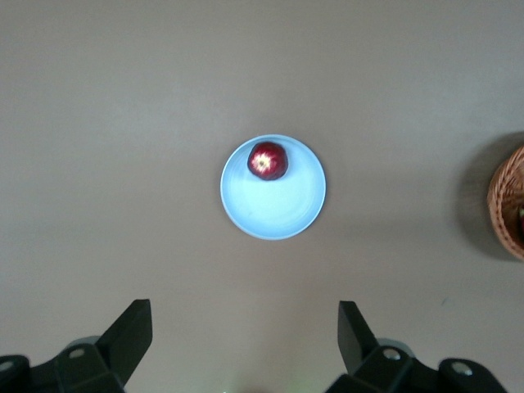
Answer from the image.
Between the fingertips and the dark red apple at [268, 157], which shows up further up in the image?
the dark red apple at [268, 157]
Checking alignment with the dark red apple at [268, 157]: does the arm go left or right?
right
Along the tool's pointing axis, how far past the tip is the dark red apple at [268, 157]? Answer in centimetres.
37.9
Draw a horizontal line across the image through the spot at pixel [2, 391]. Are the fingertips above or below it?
above
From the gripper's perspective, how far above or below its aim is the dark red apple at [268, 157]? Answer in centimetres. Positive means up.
10.0
